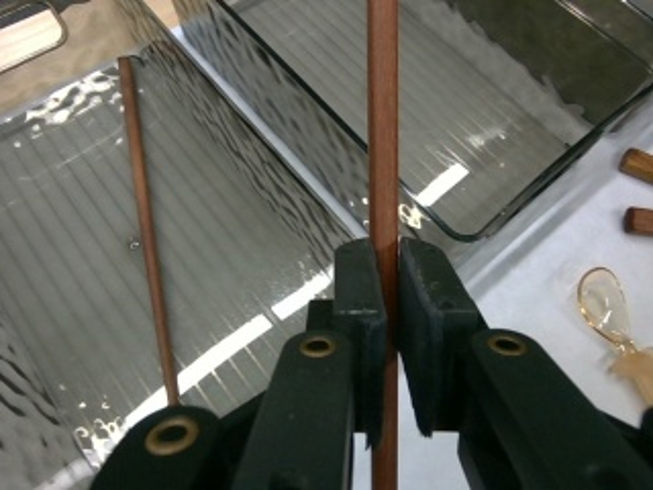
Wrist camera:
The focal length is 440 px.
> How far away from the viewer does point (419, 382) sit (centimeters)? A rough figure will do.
8 centimeters
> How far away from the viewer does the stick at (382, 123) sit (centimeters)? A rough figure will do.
9 centimeters
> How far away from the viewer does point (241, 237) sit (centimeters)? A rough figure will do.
26 centimeters
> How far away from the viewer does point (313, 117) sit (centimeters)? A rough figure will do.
23 centimeters
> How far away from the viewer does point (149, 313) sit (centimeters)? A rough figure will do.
25 centimeters
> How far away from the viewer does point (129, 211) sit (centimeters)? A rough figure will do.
27 centimeters
